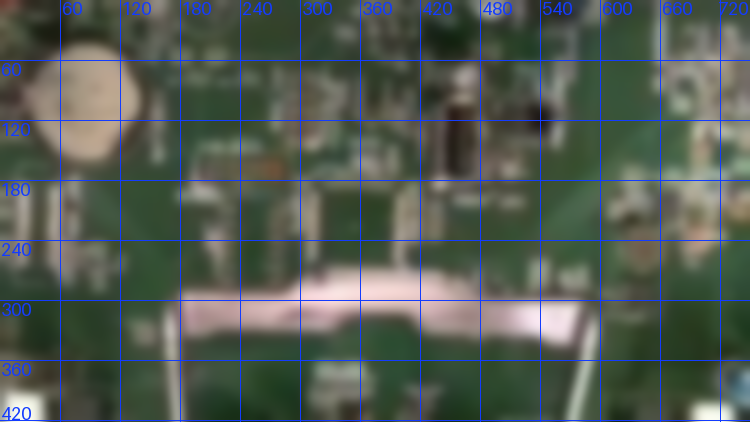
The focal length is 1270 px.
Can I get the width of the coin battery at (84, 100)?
Close to 2.1 centimeters.
